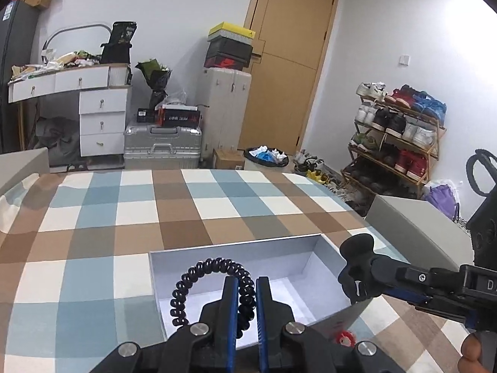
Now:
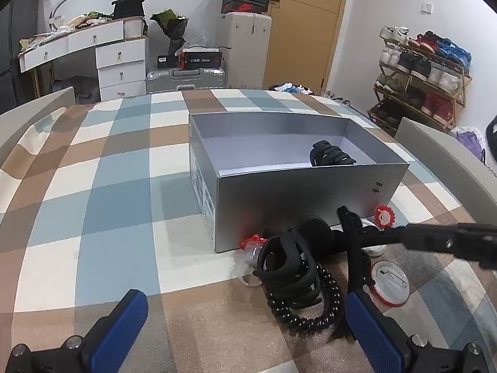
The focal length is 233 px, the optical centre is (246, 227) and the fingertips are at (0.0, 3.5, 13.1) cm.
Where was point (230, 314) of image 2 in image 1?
out of view
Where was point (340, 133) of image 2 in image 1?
[309, 248]
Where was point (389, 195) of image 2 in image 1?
[350, 323]
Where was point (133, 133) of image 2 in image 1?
[99, 229]
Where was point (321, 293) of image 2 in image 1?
out of view
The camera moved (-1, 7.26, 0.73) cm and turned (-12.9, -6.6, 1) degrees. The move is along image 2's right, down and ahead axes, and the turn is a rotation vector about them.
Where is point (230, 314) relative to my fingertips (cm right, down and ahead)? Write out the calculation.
In image 1: out of view, so can't triangulate
Depth ~ 13.0 cm
Right of the camera ~ -0.9 cm
Down from the camera ~ 5.1 cm
From the fingertips = (right, down, depth) - fingertips = (-0.9, 5.1, 13.0) - (0.0, 3.5, 13.1) = (-0.9, 1.6, -0.1) cm
Between the fingers? maybe
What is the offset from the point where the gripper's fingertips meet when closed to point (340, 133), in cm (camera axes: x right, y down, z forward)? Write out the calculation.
In image 1: (309, 248)
Lens distortion: too large to triangulate
Depth ~ 23.8 cm
Right of the camera ~ 10.8 cm
Down from the camera ~ -10.8 cm
From the fingertips = (right, down, depth) - fingertips = (10.8, -10.8, 23.8) - (0.0, 3.5, 13.1) = (10.8, -14.3, 10.7) cm
Between the fingers? no
